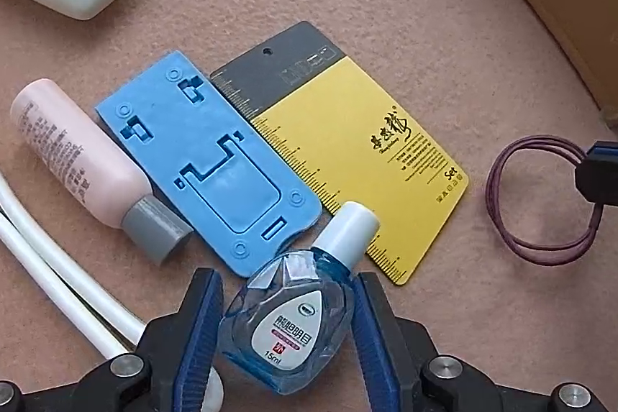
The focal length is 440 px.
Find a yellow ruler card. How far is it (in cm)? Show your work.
Location: (356, 157)
Edge pixels: (262, 44), (436, 236)
Size in the image = √((436 − 262)² + (236 − 44)²) = 259 px
True size ≈ 9.6 cm
Depth = focal length × true size ÷ size in the image = 440 × 9.6 ÷ 259 = 16.3 cm
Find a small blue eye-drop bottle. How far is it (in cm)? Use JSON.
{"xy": [291, 322], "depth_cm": 10.8}
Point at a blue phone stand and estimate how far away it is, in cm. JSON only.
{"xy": [205, 171], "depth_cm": 13.8}
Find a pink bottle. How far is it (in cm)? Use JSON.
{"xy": [83, 164], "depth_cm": 11.9}
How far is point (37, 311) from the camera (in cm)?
11.7
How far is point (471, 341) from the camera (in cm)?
13.6
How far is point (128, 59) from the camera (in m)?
0.155
